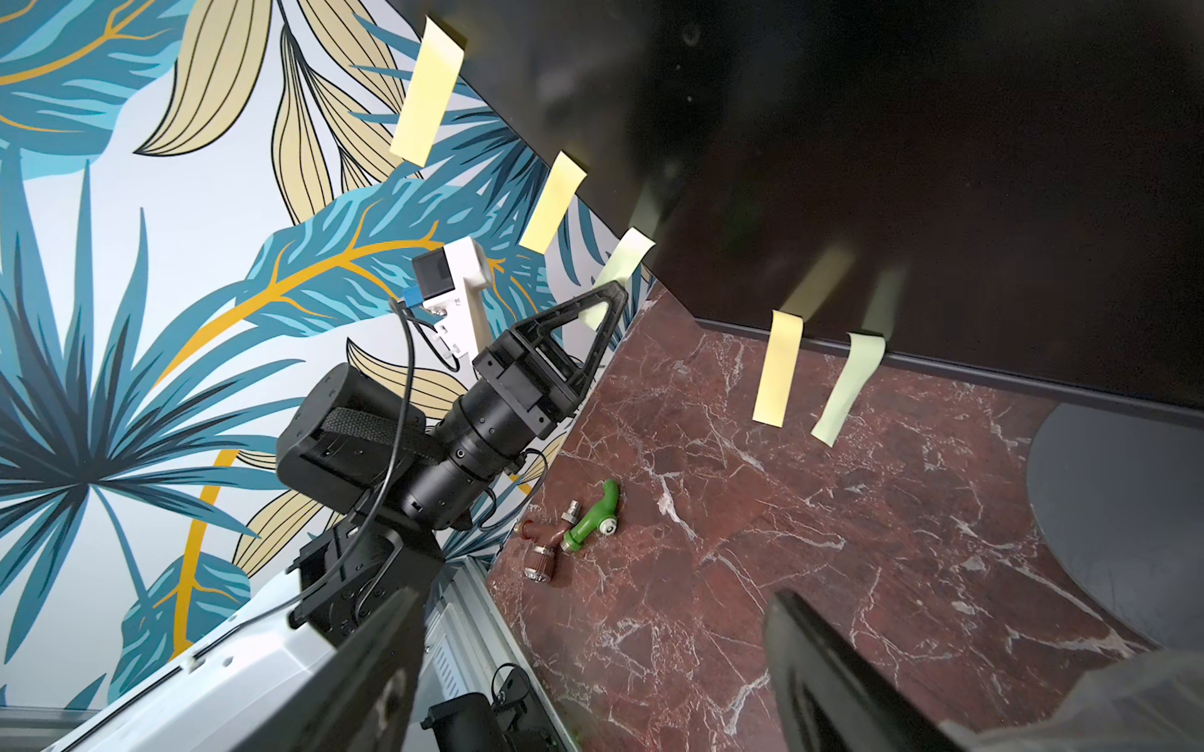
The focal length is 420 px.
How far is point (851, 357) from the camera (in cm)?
26.8
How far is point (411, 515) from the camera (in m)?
0.285
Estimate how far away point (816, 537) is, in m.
0.400
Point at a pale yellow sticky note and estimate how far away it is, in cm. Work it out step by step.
Position in the image: (441, 56)
Opposite edges: (409, 161), (446, 34)
Span in the image = √((446 - 409)² + (161 - 34)²) = 132 px
Real span ≈ 6.8 cm
Depth = focal length × real span / span in the image = 420 × 6.8 / 132 = 21.6 cm
